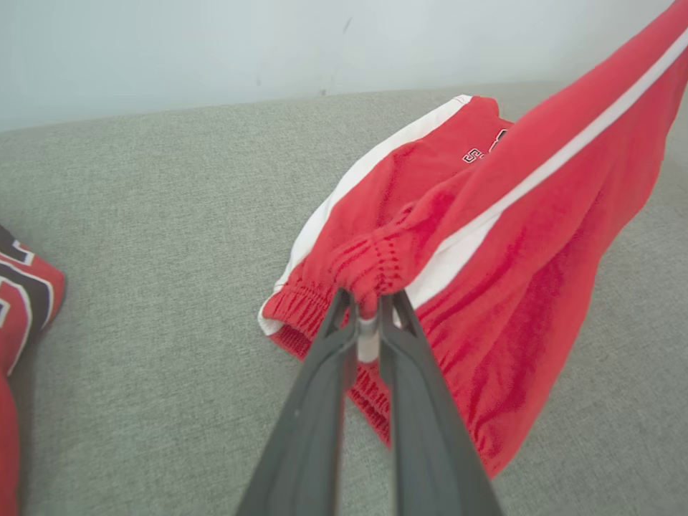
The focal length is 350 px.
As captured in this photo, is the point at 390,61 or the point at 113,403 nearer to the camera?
the point at 113,403

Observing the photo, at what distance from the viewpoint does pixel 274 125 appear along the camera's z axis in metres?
0.290

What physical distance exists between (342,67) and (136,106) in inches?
10.46

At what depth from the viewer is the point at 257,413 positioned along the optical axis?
0.527 ft

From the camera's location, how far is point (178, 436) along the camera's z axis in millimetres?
154

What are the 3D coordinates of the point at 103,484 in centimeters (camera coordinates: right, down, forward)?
(-9.7, 9.2, 14.4)

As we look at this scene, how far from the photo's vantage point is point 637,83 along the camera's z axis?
12.9 centimetres

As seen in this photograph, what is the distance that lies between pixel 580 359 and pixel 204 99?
1.583 feet

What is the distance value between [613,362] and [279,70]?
0.465 m

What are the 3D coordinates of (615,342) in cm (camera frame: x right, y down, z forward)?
(15.9, 5.0, 19.5)

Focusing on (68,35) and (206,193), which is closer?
(206,193)

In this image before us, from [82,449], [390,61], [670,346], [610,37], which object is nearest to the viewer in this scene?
[82,449]

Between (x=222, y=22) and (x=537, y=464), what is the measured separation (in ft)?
1.591

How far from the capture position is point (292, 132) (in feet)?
0.925

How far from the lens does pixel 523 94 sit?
37.1 cm

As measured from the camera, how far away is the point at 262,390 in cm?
16.6

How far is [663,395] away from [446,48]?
502 millimetres

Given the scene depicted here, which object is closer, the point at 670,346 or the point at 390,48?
the point at 670,346

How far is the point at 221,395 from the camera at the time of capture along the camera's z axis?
164 millimetres

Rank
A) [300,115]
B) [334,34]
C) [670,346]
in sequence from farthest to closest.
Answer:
[334,34] > [300,115] > [670,346]

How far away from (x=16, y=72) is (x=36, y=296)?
35.4cm

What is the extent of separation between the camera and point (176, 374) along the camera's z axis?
0.548ft

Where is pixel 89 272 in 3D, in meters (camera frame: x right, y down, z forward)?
(-0.137, 0.008, 0.193)
